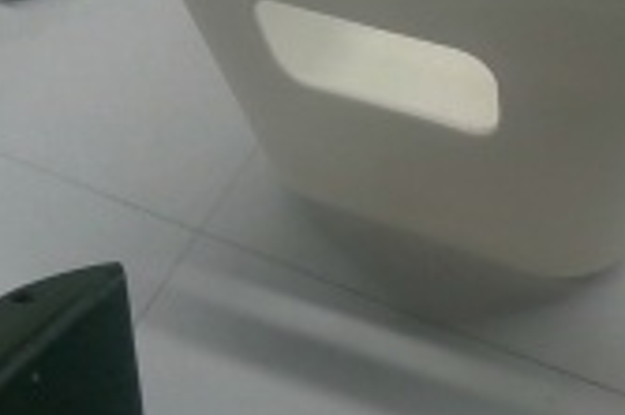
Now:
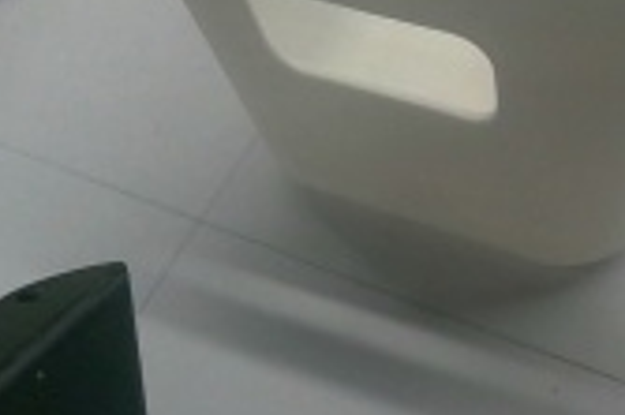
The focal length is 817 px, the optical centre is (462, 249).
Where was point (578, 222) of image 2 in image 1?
[574, 234]
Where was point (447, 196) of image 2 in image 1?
[445, 208]
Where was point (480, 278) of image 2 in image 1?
[476, 289]
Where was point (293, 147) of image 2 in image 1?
[294, 159]
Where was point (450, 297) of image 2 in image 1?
[447, 307]
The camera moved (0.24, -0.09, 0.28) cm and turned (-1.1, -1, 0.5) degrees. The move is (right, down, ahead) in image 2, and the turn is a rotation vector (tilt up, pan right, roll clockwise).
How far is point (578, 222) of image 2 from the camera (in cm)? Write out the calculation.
Same point in image 1: (574, 234)
Lens distortion: small
Without the rotation = (574, 234) rotated by (1.1, 1, -0.5) degrees = (588, 217)
Parallax in x = 588 − 578 = 10 px
Pixels from centre = 588 − 462 = 126 px
Depth = (focal length × move right − pixels from centre × move ahead) ÷ parallax = (817 × 0.24 − 126 × 0.28) ÷ 10 = (196.08 − 35.28) ÷ 10 = 160.8 ÷ 10 = 16.1 cm
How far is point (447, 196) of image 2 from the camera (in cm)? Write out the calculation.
Same point in image 1: (445, 208)
Lens distortion: small
Without the rotation = (445, 208) rotated by (1.1, 1, -0.5) degrees = (459, 192)
Parallax in x = 459 − 447 = 12 px
Pixels from centre = 459 − 462 = -3 px
Depth = (focal length × move right − pixels from centre × move ahead) ÷ parallax = (817 × 0.24 − (-3) × 0.28) ÷ 12 = (196.08 − (-0.84)) ÷ 12 = 196.92 ÷ 12 = 16.4 cm
